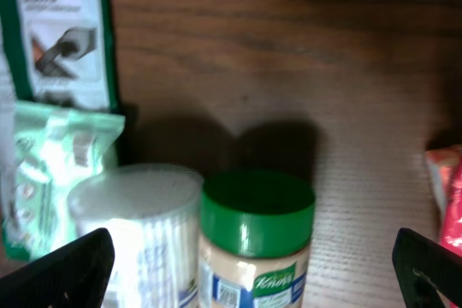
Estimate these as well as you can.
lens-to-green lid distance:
14.4 cm
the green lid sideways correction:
0.4 cm to the right
